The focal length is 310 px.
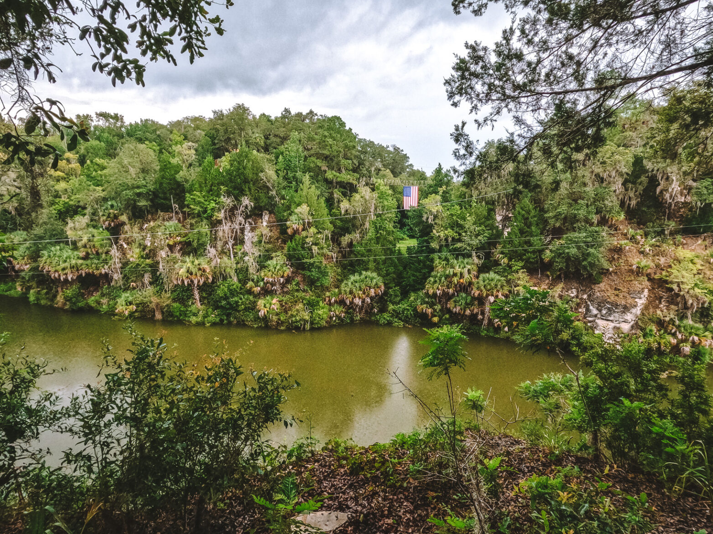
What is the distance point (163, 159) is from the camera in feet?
53.8

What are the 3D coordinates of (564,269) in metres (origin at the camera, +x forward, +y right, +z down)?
(10.48, 7.35, 0.10)

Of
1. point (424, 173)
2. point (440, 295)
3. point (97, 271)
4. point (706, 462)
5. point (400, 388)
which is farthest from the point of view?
point (424, 173)

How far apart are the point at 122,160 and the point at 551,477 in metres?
20.4

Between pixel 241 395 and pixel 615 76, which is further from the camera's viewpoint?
pixel 615 76

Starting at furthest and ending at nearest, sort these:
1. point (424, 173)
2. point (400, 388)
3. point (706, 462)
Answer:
point (424, 173)
point (400, 388)
point (706, 462)

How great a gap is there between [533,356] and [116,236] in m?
17.5

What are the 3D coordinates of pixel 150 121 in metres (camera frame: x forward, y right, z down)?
(28.96, -17.66, -12.49)

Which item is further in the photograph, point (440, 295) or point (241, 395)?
point (440, 295)

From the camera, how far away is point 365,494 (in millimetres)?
2973

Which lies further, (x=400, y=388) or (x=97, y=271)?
(x=97, y=271)

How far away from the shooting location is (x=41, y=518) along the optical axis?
49.2 inches

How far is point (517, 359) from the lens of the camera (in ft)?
28.2

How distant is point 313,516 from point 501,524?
1.62 meters

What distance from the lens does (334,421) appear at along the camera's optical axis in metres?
5.90

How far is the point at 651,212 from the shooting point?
1134cm

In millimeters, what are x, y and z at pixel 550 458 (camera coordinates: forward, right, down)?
(3249, 2175, 2139)

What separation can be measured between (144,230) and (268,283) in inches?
280

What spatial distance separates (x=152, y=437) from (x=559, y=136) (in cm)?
417

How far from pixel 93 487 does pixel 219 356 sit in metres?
1.05

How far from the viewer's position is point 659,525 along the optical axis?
2034 millimetres

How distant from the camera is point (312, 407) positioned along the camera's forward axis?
634 centimetres

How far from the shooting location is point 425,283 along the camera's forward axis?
13064mm
